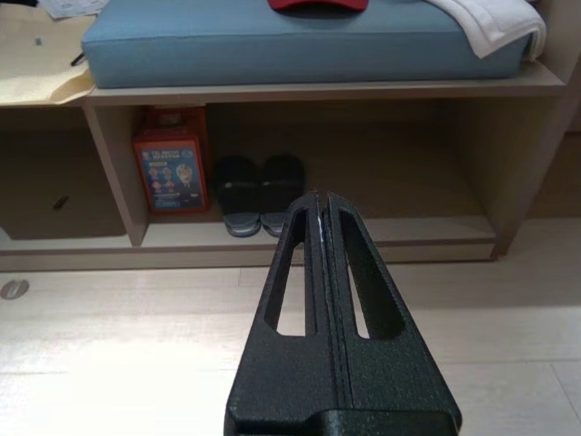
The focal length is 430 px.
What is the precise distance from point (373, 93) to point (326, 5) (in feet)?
0.531

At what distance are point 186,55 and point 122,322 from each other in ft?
1.777

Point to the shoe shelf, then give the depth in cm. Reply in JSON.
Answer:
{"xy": [428, 231], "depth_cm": 96.2}

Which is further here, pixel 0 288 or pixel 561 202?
pixel 561 202

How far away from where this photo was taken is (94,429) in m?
0.717

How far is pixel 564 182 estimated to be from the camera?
119.9cm

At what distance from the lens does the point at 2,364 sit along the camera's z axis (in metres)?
0.802

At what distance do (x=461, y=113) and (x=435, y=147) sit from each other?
0.117m

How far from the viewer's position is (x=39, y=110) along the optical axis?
1.241m

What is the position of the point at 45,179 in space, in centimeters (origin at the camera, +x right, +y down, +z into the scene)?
(-63.6, -10.0, 110.3)

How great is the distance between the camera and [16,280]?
3.132ft

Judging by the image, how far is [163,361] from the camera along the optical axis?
81.3 centimetres

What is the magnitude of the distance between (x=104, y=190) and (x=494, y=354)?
3.117ft

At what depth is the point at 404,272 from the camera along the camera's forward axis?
0.972m

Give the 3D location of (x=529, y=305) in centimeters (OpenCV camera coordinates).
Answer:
(50.5, 18.5, 90.5)

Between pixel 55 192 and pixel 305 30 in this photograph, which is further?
pixel 55 192

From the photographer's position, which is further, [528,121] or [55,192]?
[55,192]

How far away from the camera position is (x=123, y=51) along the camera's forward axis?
2.218 feet
